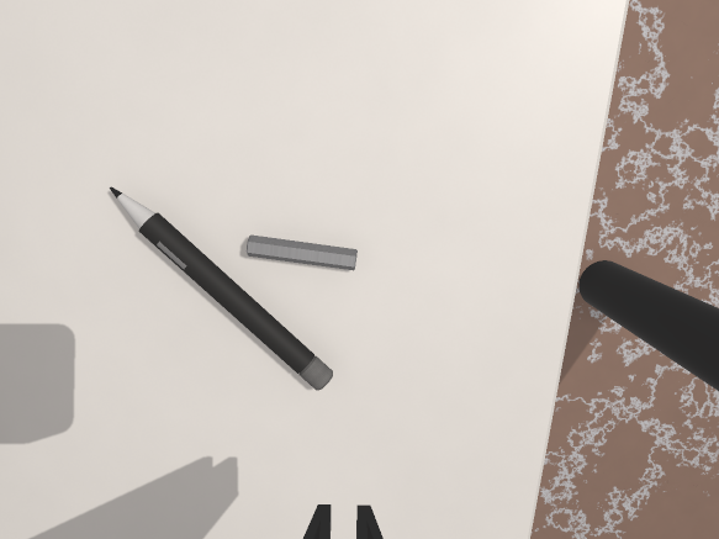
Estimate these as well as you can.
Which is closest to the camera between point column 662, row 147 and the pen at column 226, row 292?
pen at column 226, row 292
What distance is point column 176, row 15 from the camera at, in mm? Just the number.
211
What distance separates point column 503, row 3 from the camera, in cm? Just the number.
21.0
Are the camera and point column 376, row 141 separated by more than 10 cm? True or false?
True
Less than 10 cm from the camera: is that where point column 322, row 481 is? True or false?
False
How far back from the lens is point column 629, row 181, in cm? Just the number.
102.5
